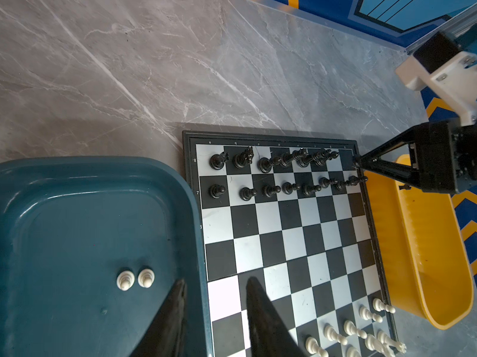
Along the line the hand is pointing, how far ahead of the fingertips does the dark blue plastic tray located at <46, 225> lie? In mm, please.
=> Approximately 85 mm.
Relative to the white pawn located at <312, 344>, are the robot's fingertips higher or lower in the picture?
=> In the picture, the robot's fingertips appear higher than the white pawn located at <312, 344>.
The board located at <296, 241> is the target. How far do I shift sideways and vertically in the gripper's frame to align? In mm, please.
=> The sideways and vertical offset from the gripper's axis to the board located at <296, 241> is 109 mm to the right and 107 mm down.
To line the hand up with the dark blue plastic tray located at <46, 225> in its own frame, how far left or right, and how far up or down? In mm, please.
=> To line the gripper up with the dark blue plastic tray located at <46, 225> in its own frame, it should move 154 mm to the left and 32 mm down.
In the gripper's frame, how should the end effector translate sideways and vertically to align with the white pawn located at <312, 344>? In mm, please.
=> The alignment correction needed for the white pawn located at <312, 344> in gripper coordinates is 117 mm to the right and 191 mm down.
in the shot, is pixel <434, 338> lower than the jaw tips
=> Yes.
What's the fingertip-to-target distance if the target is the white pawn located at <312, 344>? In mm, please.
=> Around 234 mm to the white pawn located at <312, 344>.
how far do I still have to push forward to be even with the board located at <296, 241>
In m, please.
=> Something like 0.140 m.
